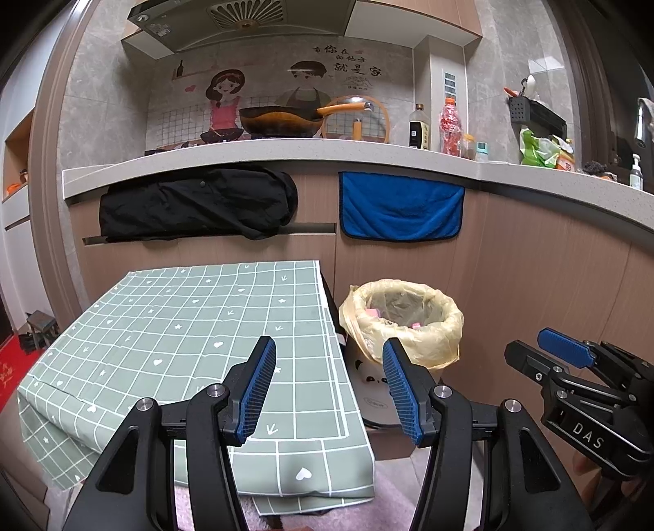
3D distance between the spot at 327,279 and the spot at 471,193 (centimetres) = 48.9
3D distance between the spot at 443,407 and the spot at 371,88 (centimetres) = 128.5
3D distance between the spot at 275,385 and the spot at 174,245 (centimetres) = 52.2
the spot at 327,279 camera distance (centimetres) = 68.3
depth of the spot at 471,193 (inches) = 24.2
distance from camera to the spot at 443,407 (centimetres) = 6.8
